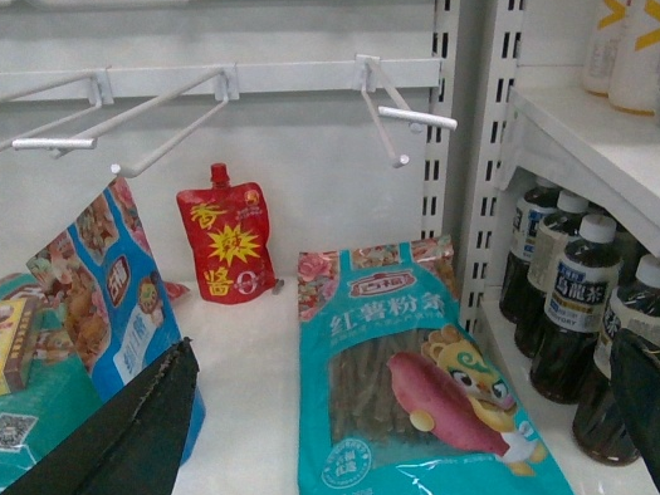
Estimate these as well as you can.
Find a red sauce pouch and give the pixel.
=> (x=228, y=241)
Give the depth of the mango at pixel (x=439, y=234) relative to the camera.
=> No mango in view.
